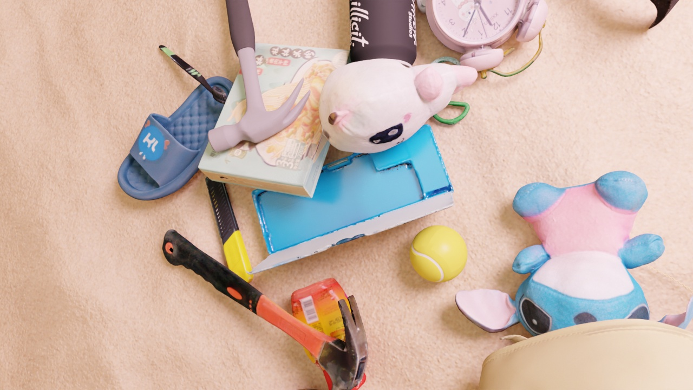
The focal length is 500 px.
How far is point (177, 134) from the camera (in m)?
0.65
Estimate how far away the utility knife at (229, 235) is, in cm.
67.1
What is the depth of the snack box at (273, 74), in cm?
62.2
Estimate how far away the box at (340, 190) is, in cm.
58.2
